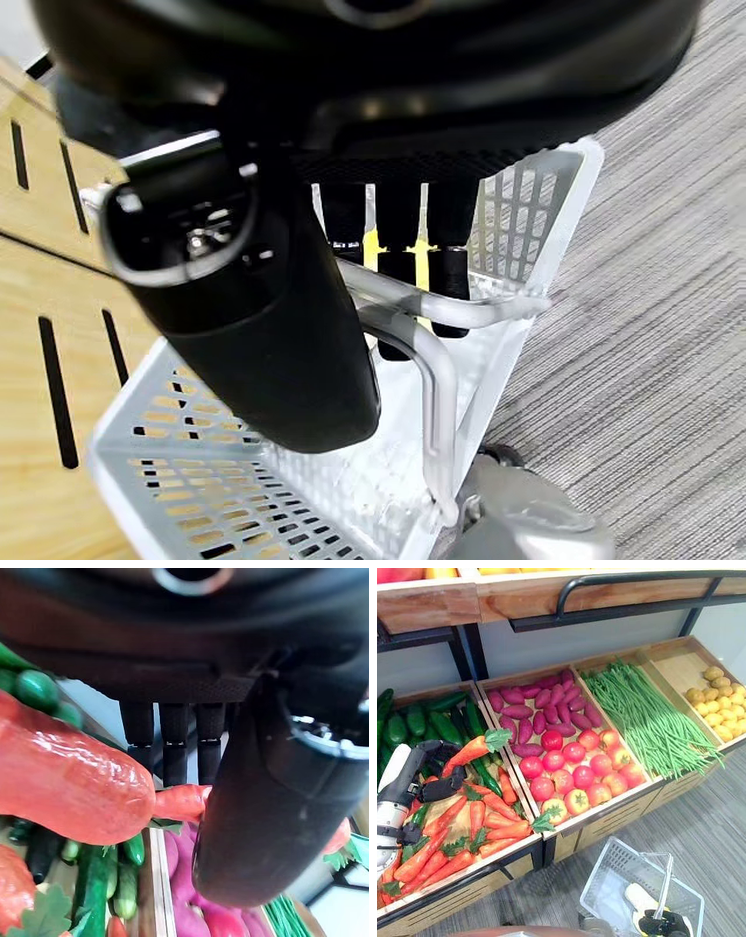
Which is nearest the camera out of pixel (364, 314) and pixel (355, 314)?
Pixel (355, 314)
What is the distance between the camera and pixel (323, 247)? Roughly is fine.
7cm
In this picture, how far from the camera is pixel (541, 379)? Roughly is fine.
57cm
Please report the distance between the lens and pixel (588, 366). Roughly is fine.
56cm
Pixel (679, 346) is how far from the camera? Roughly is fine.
54cm
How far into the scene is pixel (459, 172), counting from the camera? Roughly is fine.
8cm
